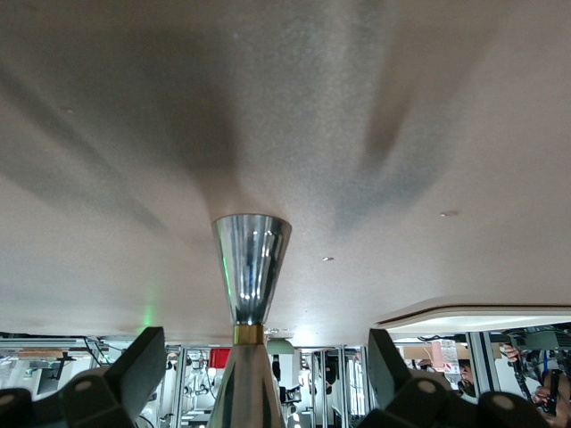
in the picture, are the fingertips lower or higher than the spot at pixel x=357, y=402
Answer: higher
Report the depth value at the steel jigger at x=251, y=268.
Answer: 0.16 m
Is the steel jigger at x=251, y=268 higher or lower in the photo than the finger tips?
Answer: higher
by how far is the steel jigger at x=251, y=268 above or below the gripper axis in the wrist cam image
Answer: 0.04 m up
